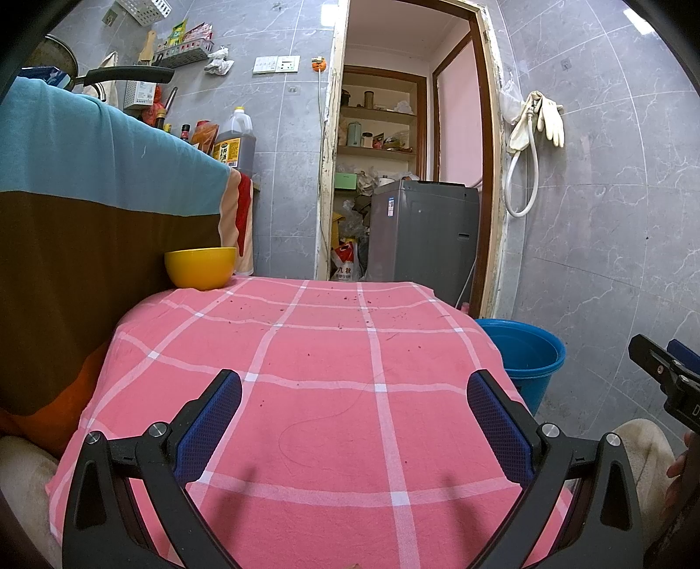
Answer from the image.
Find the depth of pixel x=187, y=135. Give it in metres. 0.682 metres
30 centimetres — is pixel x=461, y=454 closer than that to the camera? yes
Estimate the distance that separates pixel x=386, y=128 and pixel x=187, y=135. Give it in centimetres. 179.9 centimetres
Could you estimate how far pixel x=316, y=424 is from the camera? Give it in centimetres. 15.9 centimetres
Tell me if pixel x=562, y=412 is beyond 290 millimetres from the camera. yes
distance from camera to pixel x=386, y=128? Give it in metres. 1.987 metres
